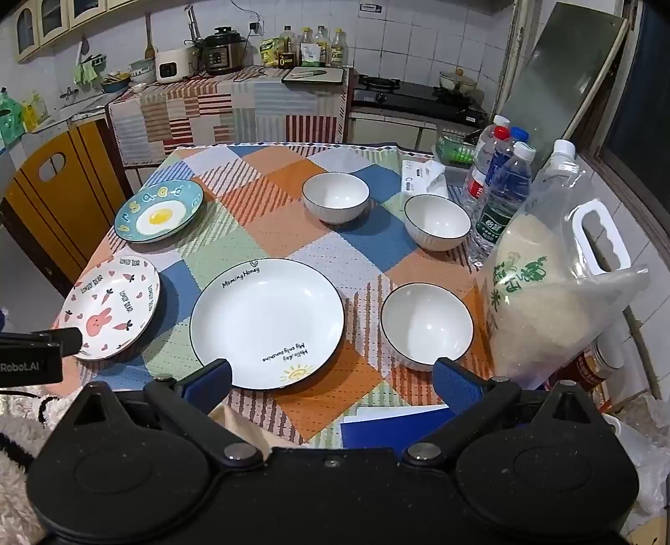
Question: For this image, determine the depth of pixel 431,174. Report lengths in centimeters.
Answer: About 55.7 cm.

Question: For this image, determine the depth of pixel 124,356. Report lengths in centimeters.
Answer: About 37.2 cm.

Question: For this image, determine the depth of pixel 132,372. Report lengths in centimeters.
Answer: About 35.9 cm.

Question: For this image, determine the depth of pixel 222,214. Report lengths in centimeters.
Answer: About 57.3 cm.

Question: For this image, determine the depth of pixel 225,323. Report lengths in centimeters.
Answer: About 41.0 cm.

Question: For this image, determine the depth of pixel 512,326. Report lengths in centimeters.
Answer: About 32.6 cm.

